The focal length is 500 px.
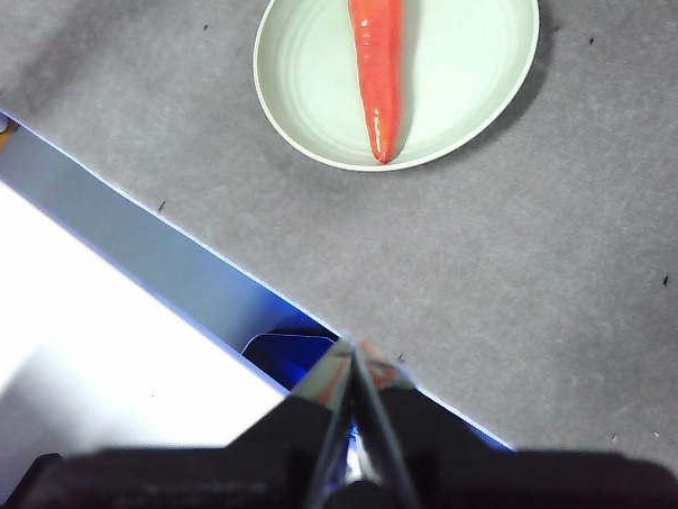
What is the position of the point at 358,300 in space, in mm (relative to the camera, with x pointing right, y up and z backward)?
(13, -31, -338)

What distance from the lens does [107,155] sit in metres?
0.42

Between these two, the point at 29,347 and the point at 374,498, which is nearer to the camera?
the point at 374,498

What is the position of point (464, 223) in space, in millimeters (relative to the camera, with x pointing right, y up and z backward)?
(82, 21, -330)

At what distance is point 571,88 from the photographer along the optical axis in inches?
13.02

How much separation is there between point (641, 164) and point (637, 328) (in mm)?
101

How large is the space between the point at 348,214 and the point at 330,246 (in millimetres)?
26

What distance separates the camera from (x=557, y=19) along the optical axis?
34.6cm

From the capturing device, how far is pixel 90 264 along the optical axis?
0.42m

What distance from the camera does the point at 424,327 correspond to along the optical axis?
32.1 centimetres

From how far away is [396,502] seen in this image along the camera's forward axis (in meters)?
0.07

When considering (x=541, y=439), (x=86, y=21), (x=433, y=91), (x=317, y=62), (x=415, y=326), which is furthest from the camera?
(x=86, y=21)

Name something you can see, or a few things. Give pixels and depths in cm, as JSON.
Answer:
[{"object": "plate", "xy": [469, 62], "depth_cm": 35.2}]

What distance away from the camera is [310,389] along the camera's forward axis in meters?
0.10

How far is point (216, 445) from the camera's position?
1.145 ft

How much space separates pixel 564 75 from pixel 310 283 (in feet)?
0.72

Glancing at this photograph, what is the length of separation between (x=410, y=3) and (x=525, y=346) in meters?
0.26

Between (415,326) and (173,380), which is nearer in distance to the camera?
(415,326)
